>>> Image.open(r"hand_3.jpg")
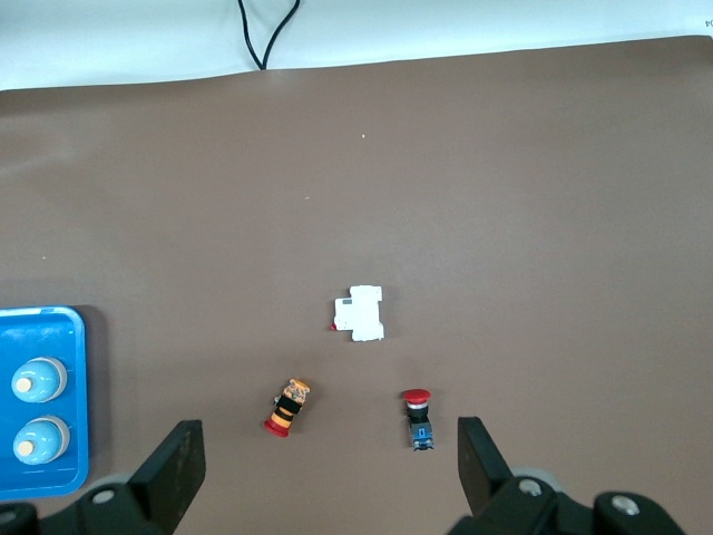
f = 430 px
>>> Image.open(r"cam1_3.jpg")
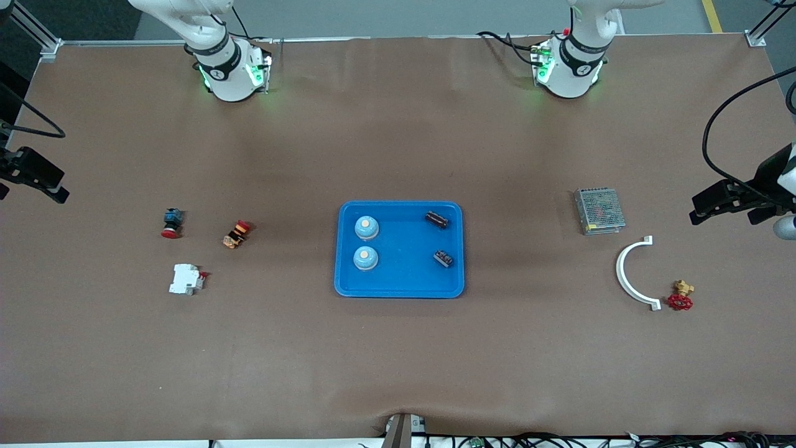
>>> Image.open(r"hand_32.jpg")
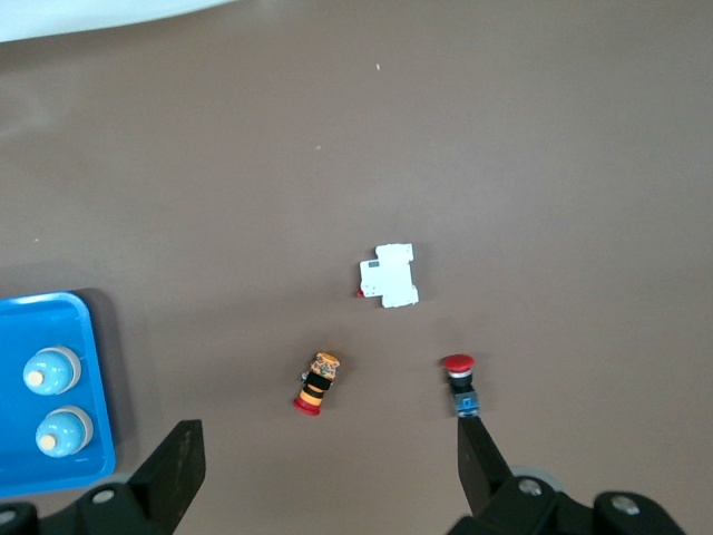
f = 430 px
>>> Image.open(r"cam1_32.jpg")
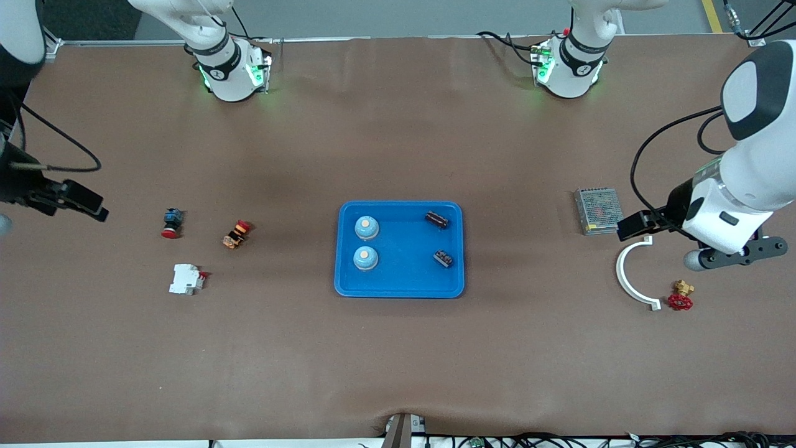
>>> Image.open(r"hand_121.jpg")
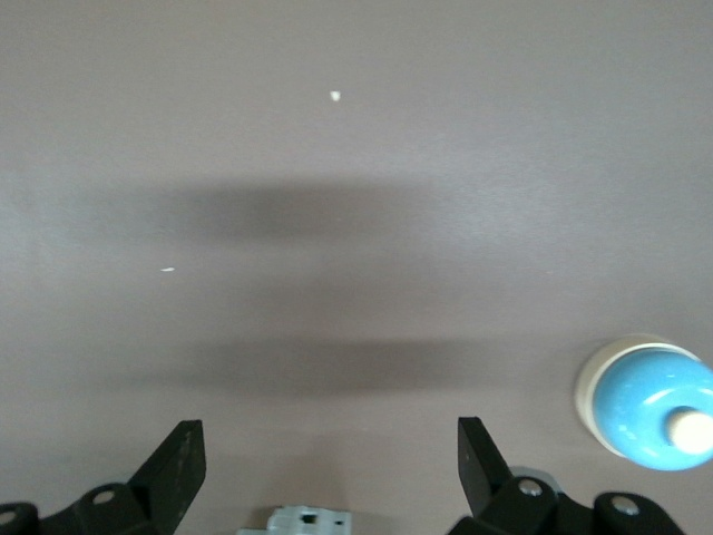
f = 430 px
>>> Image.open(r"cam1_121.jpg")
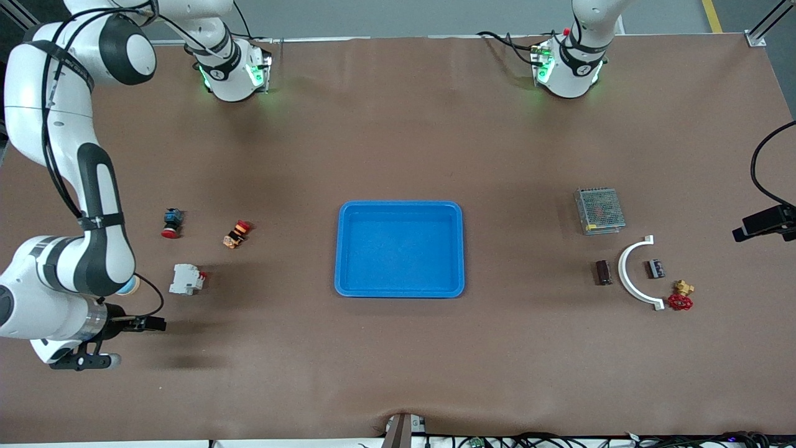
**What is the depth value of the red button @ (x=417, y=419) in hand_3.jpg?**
60.2 centimetres

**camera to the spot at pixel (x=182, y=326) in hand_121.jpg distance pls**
23.8 centimetres

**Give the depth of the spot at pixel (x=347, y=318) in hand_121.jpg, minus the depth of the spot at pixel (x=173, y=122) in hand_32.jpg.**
-33.3 centimetres

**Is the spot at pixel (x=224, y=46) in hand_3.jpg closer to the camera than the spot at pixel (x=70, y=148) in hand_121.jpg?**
no

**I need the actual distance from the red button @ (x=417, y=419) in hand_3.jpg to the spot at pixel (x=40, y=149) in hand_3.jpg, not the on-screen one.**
69.2 centimetres

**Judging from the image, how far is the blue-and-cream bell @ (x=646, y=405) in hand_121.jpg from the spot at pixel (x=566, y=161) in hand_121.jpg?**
12.2 centimetres

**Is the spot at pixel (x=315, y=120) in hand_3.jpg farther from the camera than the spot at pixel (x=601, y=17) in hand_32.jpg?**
yes

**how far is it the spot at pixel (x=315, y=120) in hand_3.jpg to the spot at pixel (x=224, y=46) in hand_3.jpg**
18.7 centimetres

